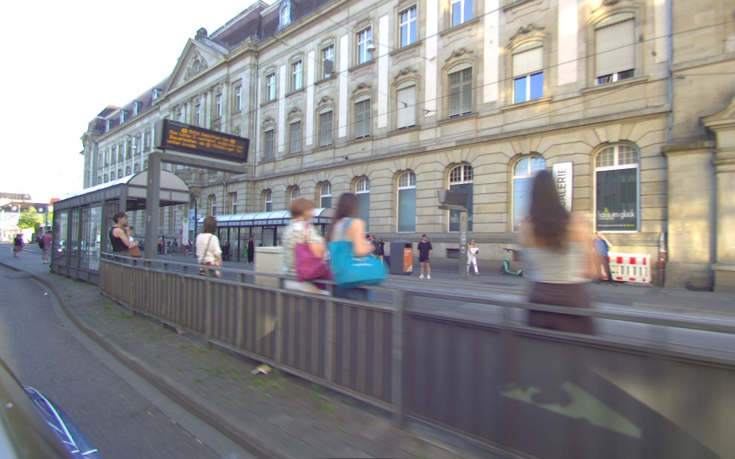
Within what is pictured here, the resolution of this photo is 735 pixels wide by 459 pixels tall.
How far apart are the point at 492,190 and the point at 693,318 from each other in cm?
1083

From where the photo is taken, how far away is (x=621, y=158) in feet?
50.1

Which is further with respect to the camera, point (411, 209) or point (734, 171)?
point (411, 209)

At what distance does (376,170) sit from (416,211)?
12.6 ft

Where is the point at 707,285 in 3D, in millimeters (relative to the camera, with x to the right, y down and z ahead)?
(11258, 1819, 12435)

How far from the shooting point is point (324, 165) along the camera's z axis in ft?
84.5

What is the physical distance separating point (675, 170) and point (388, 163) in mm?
13156

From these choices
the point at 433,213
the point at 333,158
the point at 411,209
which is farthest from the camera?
the point at 333,158

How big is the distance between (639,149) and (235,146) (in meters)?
15.0

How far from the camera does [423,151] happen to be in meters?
20.5

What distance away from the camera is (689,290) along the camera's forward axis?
40.9ft

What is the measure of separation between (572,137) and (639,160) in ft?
8.33

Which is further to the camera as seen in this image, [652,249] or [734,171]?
[652,249]

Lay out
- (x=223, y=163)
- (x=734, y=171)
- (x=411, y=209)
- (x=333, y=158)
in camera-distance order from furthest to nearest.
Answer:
(x=333, y=158), (x=411, y=209), (x=734, y=171), (x=223, y=163)

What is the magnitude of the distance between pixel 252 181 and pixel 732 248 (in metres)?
28.6

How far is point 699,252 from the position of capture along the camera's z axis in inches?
499

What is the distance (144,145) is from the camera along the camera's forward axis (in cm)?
4904

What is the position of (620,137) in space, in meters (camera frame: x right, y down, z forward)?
(10.04, -3.44, 14.82)

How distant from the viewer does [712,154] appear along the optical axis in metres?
12.5

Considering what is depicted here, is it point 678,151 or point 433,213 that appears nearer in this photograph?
point 678,151

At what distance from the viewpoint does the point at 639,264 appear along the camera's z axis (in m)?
13.8

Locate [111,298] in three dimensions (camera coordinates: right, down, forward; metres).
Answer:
(-4.91, 1.33, 7.50)

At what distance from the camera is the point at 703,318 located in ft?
26.1
